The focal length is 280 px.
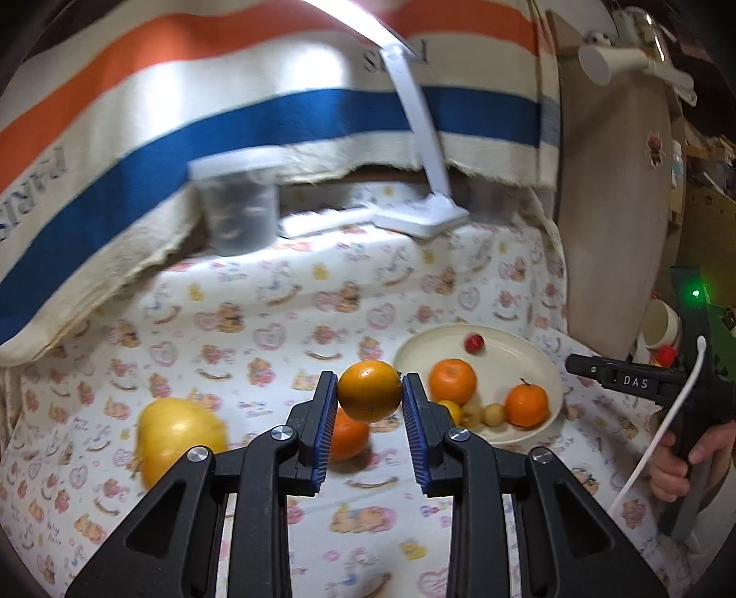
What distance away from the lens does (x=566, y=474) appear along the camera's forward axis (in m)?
0.051

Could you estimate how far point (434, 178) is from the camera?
349mm

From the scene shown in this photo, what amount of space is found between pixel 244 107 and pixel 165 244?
0.604 ft

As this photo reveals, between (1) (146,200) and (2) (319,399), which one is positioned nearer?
(2) (319,399)

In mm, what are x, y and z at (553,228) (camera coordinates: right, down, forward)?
(302, -127, 371)

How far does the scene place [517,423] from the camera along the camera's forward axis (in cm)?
22.5

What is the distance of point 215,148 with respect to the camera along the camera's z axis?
0.831ft

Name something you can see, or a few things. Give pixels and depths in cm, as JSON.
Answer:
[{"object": "white desk lamp", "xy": [423, 216], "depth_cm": 31.3}, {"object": "orange fruit", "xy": [369, 390], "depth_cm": 10.9}, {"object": "lidded plastic tub", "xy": [239, 205], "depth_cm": 24.6}]

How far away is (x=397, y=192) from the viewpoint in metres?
0.404

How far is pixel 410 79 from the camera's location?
0.737 feet

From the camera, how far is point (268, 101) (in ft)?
0.799

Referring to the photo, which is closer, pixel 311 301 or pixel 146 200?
pixel 146 200

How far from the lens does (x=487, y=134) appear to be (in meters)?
0.267

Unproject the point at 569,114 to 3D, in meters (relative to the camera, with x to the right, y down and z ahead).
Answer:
(0.328, -0.310, 0.283)

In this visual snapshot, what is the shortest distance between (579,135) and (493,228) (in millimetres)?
231

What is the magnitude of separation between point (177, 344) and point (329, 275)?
0.619 ft

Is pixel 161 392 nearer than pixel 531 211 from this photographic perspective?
Yes

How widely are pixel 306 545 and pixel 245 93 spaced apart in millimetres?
442
